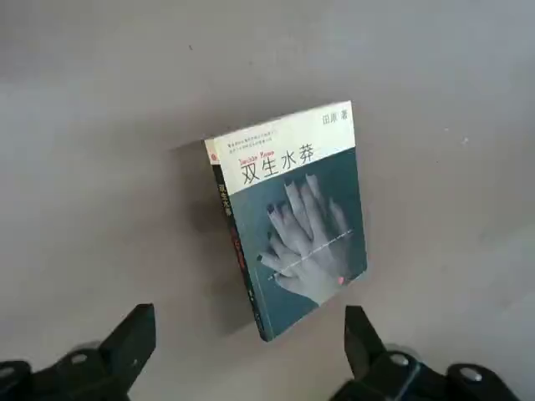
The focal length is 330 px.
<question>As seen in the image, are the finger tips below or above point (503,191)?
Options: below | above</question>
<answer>below</answer>
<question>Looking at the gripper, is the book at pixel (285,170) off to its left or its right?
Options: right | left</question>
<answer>right</answer>
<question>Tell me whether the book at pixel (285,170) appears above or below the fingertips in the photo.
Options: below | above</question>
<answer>above</answer>
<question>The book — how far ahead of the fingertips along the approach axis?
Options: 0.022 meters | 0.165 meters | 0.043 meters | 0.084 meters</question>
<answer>0.165 meters</answer>
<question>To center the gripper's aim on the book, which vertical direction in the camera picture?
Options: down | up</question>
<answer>up</answer>
